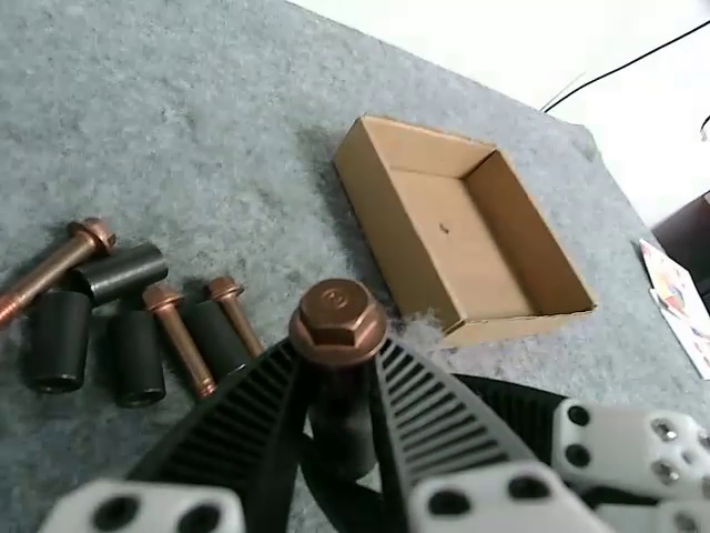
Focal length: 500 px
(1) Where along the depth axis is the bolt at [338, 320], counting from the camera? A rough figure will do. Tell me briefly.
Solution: I'd estimate 10 centimetres.
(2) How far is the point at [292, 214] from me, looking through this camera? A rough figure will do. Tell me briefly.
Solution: Its depth is about 28 centimetres.
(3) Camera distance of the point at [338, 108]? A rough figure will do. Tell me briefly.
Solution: The camera is 37 centimetres from the point at [338, 108].
